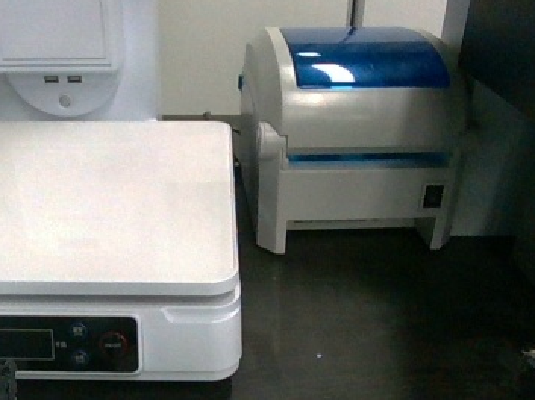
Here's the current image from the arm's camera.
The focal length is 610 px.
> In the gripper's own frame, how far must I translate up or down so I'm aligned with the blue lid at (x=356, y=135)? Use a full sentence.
The up/down offset of the blue lid at (x=356, y=135) from the tool axis, in the end effector's frame, is 0.099 m down.
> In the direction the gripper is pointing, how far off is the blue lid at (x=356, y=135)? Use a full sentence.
Depth-wise, along the approach, the blue lid at (x=356, y=135) lies in front of the fingers by 0.394 m.
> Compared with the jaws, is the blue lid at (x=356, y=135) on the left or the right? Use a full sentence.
Measured against the claw, the blue lid at (x=356, y=135) lies right.
